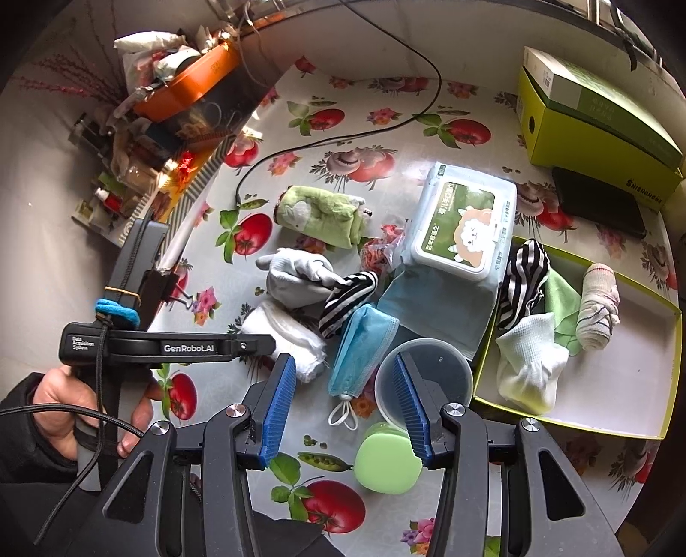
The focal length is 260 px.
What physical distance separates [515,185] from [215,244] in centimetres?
40.3

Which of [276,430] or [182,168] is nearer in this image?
[276,430]

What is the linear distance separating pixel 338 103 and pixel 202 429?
532 millimetres

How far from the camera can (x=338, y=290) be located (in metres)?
0.233

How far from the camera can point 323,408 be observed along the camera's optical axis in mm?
243

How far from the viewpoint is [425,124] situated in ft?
1.096

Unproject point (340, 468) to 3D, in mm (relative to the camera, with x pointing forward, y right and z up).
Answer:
(216, -2, -173)

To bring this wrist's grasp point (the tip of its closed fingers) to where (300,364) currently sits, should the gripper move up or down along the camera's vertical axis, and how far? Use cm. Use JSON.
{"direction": "down", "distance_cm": 3.2}

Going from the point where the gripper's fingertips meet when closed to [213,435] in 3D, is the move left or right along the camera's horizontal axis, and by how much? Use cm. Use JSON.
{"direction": "left", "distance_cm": 3.9}

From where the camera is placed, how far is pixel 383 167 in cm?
32.2

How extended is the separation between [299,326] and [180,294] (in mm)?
241

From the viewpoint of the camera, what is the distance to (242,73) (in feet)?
1.403

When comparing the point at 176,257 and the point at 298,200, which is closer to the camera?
the point at 298,200

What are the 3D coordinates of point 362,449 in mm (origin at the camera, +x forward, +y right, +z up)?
(165, 14, -114)

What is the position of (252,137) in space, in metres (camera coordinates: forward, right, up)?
(0.400, -0.163, 0.278)

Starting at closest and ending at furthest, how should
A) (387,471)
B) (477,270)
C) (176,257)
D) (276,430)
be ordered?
1. (276,430)
2. (387,471)
3. (477,270)
4. (176,257)

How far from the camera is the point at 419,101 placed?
36.1 cm

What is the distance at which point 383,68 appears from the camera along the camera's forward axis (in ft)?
1.230

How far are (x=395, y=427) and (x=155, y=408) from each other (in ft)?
1.204

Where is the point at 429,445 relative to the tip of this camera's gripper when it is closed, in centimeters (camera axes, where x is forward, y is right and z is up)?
(-6.3, 2.5, -1.0)

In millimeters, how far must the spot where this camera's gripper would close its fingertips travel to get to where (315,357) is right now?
118

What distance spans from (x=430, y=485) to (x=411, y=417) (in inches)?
7.00

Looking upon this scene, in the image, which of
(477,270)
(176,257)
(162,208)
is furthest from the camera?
(162,208)

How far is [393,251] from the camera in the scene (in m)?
0.229

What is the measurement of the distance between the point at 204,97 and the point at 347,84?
31.2cm

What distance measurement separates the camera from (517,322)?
0.586 feet

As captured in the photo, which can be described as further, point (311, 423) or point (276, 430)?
point (311, 423)
